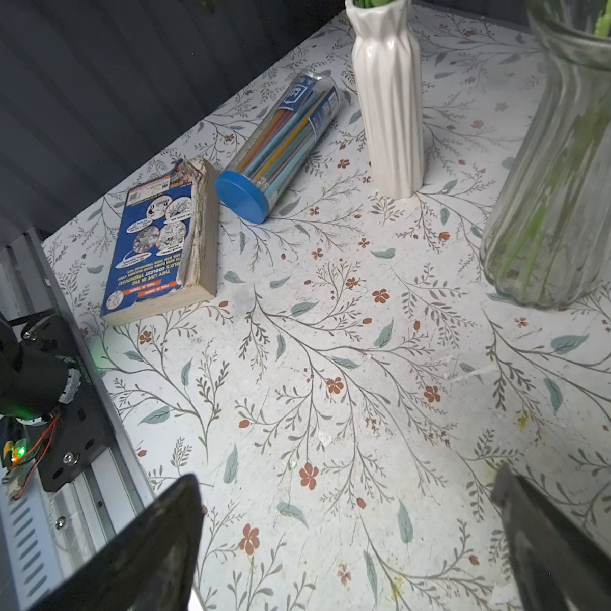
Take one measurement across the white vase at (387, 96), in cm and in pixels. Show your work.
Actual span ≈ 5.6 cm
Endpoints: (360, 100), (421, 93)
Span in pixels = √((421 - 360)² + (100 - 93)²) = 61 px
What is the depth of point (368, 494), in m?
0.273
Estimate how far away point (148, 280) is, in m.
0.392
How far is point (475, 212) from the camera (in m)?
0.375
